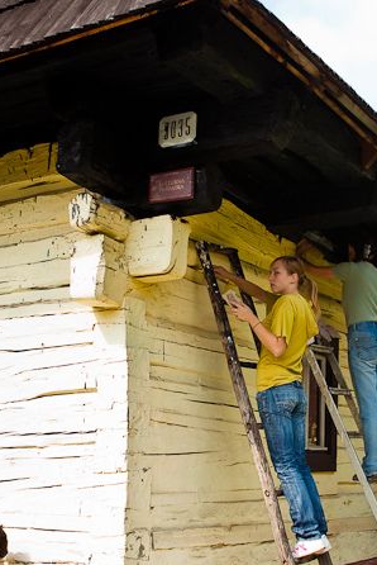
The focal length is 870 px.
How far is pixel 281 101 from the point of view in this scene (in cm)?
418

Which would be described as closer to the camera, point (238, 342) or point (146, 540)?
point (146, 540)

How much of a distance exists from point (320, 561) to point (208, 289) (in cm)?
169

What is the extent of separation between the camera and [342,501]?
22.8 ft

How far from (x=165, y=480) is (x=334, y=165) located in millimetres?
2037

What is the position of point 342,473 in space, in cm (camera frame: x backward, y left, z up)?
(-698, -125, -154)

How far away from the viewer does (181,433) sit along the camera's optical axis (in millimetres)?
4811

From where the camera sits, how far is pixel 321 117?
4.75 m

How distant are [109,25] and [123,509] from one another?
7.39 ft

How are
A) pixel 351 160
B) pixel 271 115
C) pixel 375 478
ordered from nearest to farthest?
pixel 271 115
pixel 351 160
pixel 375 478

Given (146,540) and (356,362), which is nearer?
(146,540)

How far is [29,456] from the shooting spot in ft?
14.9

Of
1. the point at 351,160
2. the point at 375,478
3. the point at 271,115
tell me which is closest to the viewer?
the point at 271,115

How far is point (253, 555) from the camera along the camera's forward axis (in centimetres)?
539

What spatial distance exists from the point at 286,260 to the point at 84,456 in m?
1.63

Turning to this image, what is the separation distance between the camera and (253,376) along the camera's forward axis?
570cm

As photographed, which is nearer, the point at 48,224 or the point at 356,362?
the point at 48,224

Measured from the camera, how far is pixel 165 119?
4.48m

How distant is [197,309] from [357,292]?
1.61m

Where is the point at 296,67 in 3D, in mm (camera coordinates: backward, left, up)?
(-3975, -497, 984)

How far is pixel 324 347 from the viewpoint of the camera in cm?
580

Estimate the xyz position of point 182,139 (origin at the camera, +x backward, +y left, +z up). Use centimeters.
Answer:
(-440, 3, 72)

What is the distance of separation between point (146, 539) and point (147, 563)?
0.12 m
